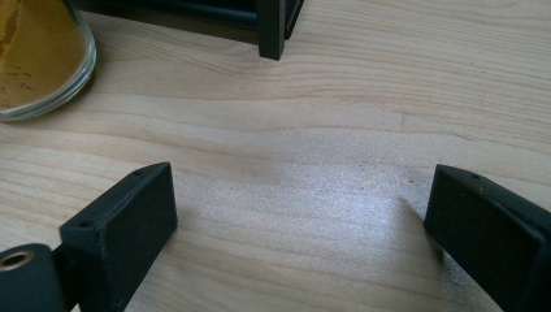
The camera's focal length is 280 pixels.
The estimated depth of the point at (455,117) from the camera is 155mm.
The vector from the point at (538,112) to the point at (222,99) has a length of 176mm.
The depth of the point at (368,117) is 157mm.
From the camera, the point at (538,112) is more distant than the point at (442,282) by 31mm.
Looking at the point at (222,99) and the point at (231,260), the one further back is the point at (222,99).
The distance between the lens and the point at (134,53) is 187mm.
